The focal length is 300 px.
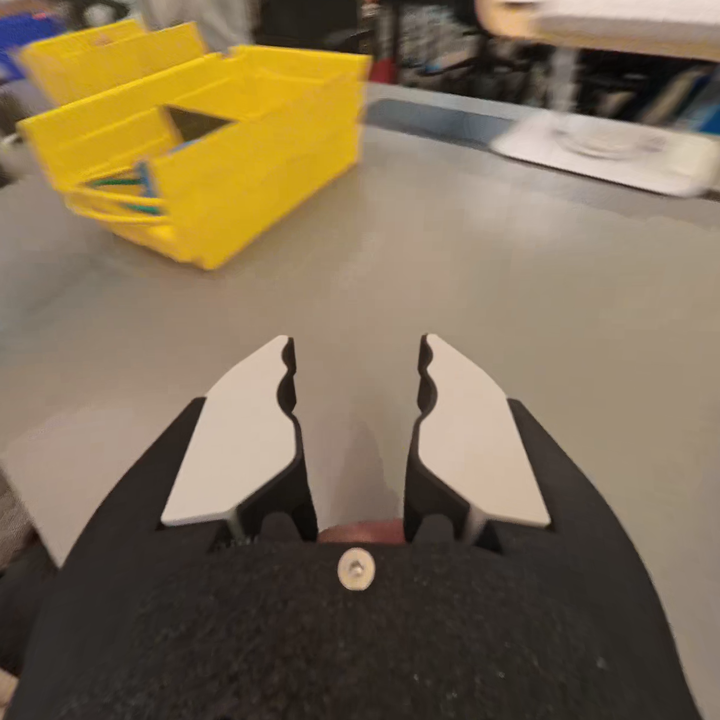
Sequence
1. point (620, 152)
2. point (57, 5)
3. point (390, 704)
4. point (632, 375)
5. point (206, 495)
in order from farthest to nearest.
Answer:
point (57, 5) > point (620, 152) > point (632, 375) > point (206, 495) > point (390, 704)

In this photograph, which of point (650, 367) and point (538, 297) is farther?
point (538, 297)

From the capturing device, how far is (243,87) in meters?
0.430

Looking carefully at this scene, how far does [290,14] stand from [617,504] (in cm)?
199.0

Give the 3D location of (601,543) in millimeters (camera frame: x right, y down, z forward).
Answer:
(45, 34, 56)

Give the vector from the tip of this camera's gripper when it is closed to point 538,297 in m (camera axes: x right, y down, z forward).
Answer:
(0.153, -0.044, 0.114)

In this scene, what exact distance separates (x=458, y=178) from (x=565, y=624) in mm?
438

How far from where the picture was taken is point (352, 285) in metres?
0.281

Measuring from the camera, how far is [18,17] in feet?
2.820

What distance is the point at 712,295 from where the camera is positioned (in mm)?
246

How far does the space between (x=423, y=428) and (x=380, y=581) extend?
3.9cm

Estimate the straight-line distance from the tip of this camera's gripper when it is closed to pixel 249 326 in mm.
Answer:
151

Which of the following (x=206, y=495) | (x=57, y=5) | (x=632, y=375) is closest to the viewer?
(x=206, y=495)

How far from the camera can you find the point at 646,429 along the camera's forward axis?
0.188 metres

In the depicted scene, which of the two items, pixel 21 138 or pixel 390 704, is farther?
pixel 21 138

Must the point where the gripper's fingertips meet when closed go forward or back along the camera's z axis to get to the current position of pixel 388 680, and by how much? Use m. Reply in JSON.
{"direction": "back", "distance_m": 0.105}

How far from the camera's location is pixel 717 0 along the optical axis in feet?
0.755

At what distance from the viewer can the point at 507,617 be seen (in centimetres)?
4.4

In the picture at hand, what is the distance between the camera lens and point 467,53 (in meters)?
2.901

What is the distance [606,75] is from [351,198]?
65.68 inches

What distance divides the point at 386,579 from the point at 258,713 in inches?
0.85

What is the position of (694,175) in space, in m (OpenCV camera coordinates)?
(0.375, -0.207, 0.339)

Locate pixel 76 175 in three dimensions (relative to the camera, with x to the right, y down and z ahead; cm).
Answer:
(-30.7, -20.0, 32.8)

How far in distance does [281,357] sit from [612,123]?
23.47 inches

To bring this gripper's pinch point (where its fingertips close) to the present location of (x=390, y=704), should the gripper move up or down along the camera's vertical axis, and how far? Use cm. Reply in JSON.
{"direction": "down", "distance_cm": 5.2}

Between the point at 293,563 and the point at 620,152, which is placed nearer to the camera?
the point at 293,563

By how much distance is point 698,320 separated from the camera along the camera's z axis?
0.765 feet
